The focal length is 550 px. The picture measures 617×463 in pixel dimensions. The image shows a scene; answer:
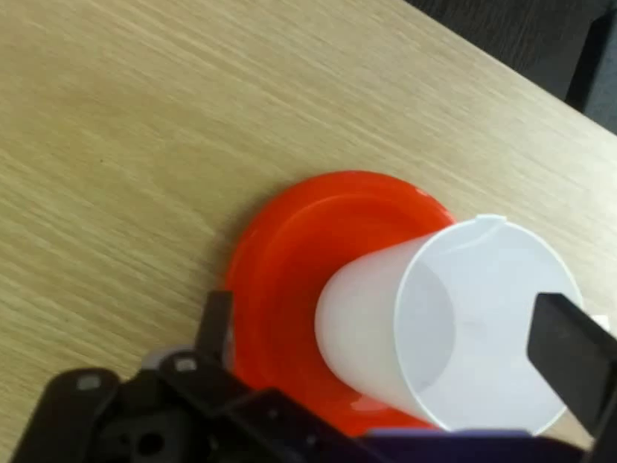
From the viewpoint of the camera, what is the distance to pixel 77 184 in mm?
230

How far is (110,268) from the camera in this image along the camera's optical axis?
228 mm

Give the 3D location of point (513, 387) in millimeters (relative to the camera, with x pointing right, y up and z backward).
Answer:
(76, -58, -204)

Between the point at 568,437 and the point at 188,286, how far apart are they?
21.1cm

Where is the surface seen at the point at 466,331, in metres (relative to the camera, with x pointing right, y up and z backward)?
(0.071, -0.045, -0.248)

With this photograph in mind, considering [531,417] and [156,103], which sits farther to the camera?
[156,103]

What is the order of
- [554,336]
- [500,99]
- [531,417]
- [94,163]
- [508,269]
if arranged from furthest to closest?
[500,99]
[94,163]
[508,269]
[531,417]
[554,336]

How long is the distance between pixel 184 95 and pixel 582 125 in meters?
0.225

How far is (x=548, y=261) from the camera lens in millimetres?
190

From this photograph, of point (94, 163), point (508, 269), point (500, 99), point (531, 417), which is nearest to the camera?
point (531, 417)

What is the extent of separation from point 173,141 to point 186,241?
0.046 m

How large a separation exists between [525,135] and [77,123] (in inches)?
9.13

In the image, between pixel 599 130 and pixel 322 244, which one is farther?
pixel 599 130

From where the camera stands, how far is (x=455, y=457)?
90mm

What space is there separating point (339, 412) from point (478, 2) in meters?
1.214

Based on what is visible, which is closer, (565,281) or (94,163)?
(565,281)

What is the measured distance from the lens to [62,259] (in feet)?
0.730

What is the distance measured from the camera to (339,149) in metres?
0.271

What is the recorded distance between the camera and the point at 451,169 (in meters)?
0.290

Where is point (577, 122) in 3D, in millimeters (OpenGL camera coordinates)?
(153, 62, -320)

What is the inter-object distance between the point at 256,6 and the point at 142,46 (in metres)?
0.060

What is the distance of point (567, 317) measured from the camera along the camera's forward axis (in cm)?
14.4

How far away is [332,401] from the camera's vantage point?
24.5cm
